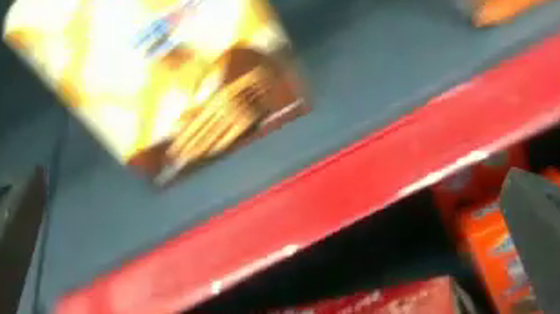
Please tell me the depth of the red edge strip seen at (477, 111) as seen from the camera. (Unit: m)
About 0.334 m
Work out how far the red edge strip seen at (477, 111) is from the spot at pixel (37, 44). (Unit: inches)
About 9.5 in
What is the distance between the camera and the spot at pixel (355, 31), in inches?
About 16.2 in
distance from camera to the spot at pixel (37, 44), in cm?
About 31.5 cm
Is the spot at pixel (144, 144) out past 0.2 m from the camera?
Yes
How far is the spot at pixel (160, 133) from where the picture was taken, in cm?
About 36.2 cm
